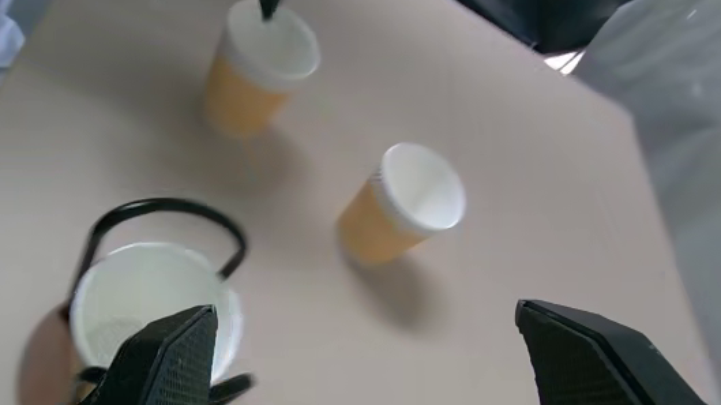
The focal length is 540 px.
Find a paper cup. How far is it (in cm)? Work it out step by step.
Position in the image: (263, 59)
Endpoints: (213, 59), (298, 85)
Size in pixels = √((298 − 213)² + (85 − 59)²) = 89 px
Physical size ≈ 6.1 cm
Depth = focal length × physical size ÷ size in pixels = 540 × 6.1 ÷ 89 = 37.0 cm
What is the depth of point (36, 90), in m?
0.36
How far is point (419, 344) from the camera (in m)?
0.41
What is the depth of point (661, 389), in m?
0.07
